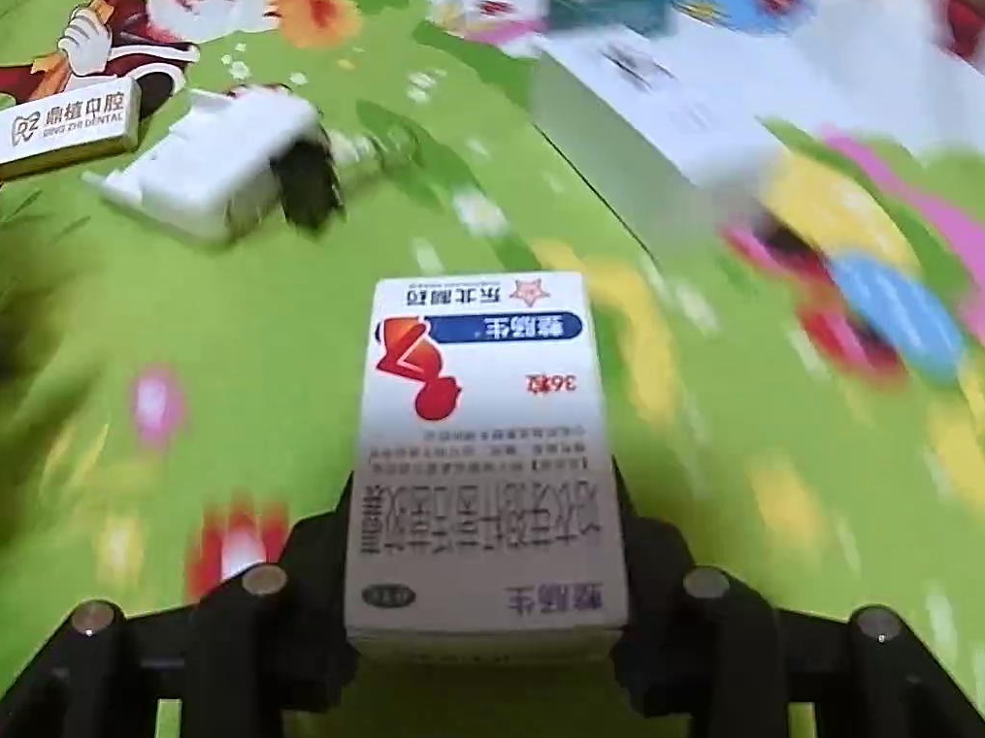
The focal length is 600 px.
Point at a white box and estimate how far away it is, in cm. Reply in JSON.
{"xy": [218, 176], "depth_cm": 16.4}
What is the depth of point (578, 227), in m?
0.18
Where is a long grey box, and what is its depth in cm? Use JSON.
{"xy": [634, 137], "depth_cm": 16.1}
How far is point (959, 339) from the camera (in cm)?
15.3
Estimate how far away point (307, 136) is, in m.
0.18
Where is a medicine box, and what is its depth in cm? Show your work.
Pixel: (485, 458)
Edge pixels: (354, 472), (611, 459)
Span in pixels = √((611 − 354)² + (472 − 459)²) = 257 px
Physical span ≈ 3.9 cm
Distance from the camera = focal length × physical span ÷ span in pixels = 600 × 3.9 ÷ 257 = 9.1 cm
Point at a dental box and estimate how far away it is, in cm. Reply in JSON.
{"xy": [62, 134], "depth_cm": 19.9}
